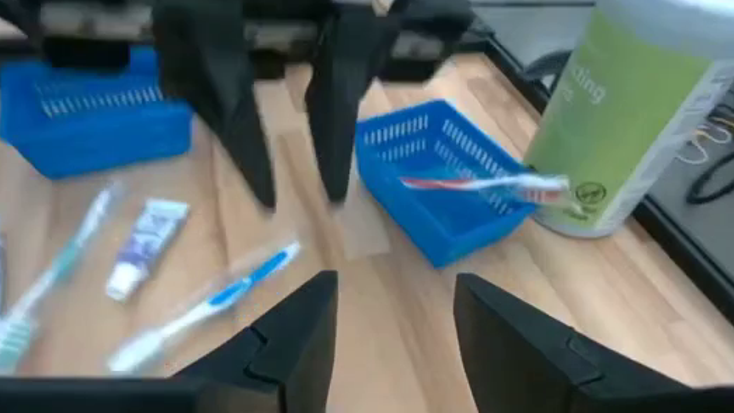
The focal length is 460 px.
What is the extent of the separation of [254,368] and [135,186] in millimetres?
395

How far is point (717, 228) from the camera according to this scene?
1.67m

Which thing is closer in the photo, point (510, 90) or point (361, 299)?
point (361, 299)

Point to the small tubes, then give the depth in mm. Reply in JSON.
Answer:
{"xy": [146, 247], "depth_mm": 343}

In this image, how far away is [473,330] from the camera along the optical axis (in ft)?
0.30

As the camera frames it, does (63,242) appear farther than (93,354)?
Yes

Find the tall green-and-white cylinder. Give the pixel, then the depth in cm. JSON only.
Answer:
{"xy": [660, 89], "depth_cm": 30.9}

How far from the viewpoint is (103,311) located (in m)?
0.32

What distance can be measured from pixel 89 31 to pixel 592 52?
318 millimetres

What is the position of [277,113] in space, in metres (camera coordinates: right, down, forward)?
(-0.099, -0.102, 0.500)

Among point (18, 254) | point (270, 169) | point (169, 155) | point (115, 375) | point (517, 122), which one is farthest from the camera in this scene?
point (517, 122)

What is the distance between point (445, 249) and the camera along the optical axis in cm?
34.3

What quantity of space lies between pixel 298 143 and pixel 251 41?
0.887ft

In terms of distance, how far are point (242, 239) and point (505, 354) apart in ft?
1.07

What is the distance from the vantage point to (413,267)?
377mm

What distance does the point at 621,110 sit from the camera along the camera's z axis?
1.081 feet

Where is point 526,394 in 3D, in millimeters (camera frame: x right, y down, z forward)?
(25, 29, 71)

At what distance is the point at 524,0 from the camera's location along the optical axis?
3033mm

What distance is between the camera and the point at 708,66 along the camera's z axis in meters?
0.29
